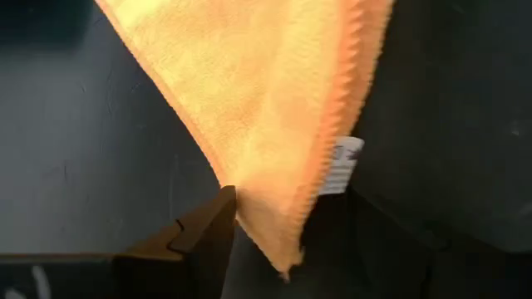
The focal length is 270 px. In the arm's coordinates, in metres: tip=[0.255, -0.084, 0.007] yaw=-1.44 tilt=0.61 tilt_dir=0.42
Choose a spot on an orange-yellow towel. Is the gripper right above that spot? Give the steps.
Orange-yellow towel: pixel (259, 65)
Where the gripper would land: (293, 199)
Error right in the picture ≈ -0.013 m
Error up in the picture ≈ 0.057 m
Picture right, in the arm's axes = (cos(yaw), sin(yaw)) = (cos(-1.44), sin(-1.44)) = (0.130, -0.991)
Picture up, in the arm's axes = (-sin(yaw), cos(yaw)) = (0.991, 0.130)
Move = error right × picture right + error up × picture up = -0.013 × (0.130, -0.991) + 0.057 × (0.991, 0.130) = (0.055, 0.020) m
Goal = tip + move = (0.255, -0.084) + (0.055, 0.020) = (0.310, -0.064) m
Distance to move = √(0.055² + 0.020²) = 0.059 m
Lined up (within 0.02 m)? 0.059 ≥ 0.02, so no
